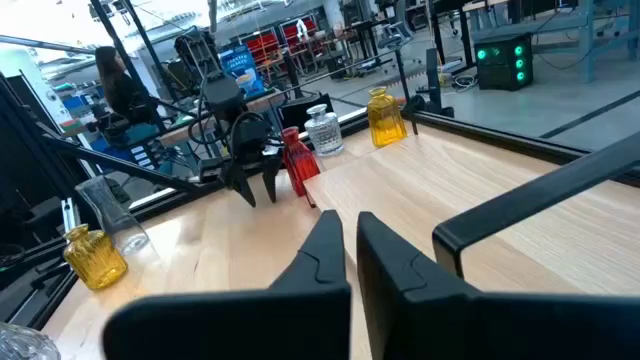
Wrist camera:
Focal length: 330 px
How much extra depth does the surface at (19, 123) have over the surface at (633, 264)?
The gap is 38.9 cm.
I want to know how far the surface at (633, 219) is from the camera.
Depth: 26.2 cm.
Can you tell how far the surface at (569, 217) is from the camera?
About 26.8 cm from the camera.
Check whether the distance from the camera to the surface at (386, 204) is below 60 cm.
Yes.
